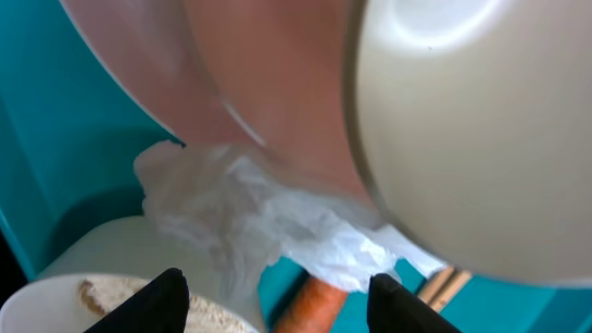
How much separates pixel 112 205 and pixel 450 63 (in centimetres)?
15.8

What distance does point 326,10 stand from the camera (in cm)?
11.5

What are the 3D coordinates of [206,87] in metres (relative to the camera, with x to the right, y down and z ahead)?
(-0.031, -0.028, 0.122)

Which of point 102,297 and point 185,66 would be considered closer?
point 185,66

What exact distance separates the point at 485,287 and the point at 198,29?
0.662 ft

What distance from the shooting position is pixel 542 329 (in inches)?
8.70

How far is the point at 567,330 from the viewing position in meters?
0.209

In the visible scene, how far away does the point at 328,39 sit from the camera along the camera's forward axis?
4.70 inches

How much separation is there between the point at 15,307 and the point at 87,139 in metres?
0.076

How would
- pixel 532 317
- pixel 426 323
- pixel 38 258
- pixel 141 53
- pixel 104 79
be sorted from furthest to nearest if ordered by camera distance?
pixel 532 317 > pixel 38 258 > pixel 104 79 > pixel 141 53 > pixel 426 323

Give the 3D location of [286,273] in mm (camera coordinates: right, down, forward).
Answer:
(-6, 58, 193)

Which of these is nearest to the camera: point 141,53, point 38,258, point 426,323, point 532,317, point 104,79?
point 426,323

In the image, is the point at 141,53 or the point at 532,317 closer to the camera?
the point at 141,53

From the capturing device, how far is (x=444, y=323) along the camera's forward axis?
0.067 meters

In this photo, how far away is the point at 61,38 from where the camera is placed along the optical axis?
0.123m

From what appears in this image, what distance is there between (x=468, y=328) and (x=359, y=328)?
2.72 inches

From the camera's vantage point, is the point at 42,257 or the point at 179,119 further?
the point at 42,257

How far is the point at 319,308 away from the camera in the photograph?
0.589 feet

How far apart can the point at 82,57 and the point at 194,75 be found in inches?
1.84

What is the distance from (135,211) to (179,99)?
3.08 inches

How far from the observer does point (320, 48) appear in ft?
0.396

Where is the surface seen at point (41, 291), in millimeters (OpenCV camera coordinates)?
(-117, 58, 156)

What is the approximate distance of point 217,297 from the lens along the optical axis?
0.131m
